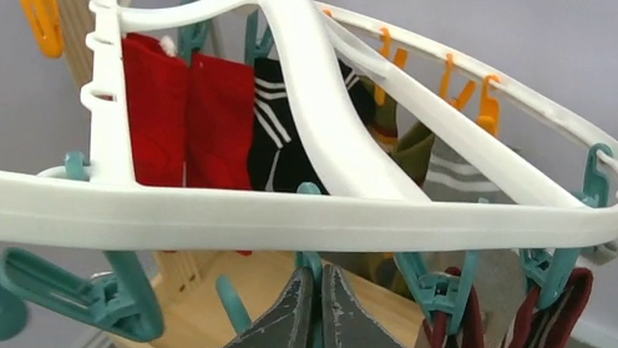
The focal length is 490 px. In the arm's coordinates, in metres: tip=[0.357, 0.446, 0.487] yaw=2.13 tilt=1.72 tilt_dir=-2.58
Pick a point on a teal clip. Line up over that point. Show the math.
Teal clip: at (313, 270)
Spot straight below the gripper: (319, 277)
Error right in the picture ≈ -0.001 m
Error up in the picture ≈ -0.007 m
Picture right, in the arm's axes = (cos(yaw), sin(yaw)) = (cos(2.13), sin(2.13)) = (-0.531, 0.848)
Picture up, in the arm's axes = (-sin(yaw), cos(yaw)) = (-0.848, -0.531)
Move = error right * picture right + error up * picture up = -0.001 * (-0.531, 0.848) + (-0.007) * (-0.848, -0.531) = (0.006, 0.003) m
New position = tip + move = (0.357, 0.446) + (0.006, 0.003) = (0.363, 0.449) m
Distance to move = sqrt(0.006^2 + 0.003^2) = 0.007 m
Lined up before the move (within 0.02 m)? 0.007 < 0.02, so yes
